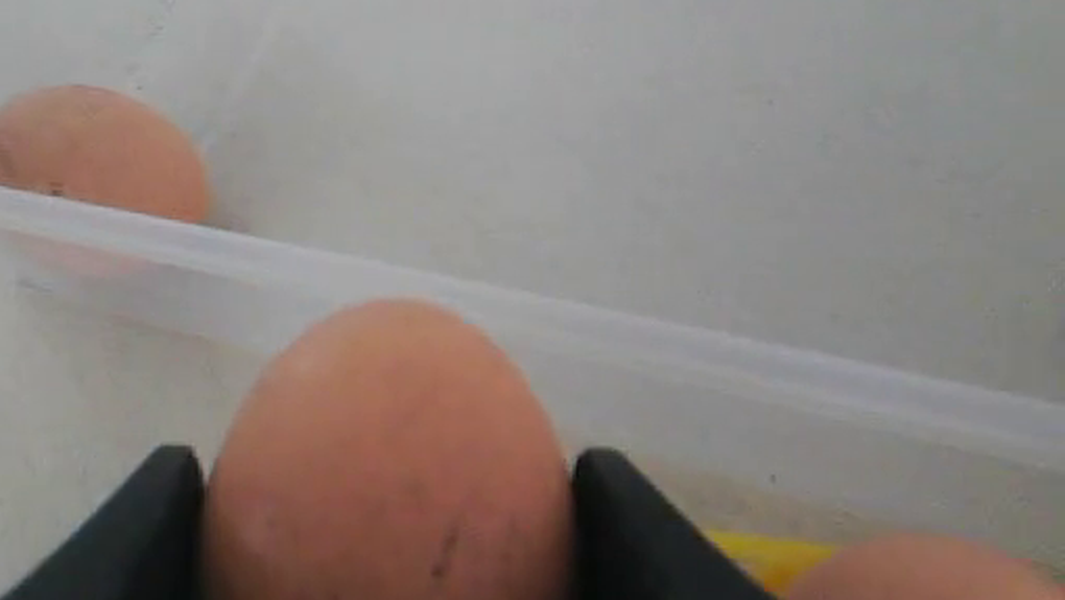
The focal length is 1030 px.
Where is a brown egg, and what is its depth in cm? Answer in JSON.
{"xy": [389, 515], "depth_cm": 9.3}
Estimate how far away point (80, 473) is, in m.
0.23
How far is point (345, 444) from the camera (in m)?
0.10
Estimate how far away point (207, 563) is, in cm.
10.2
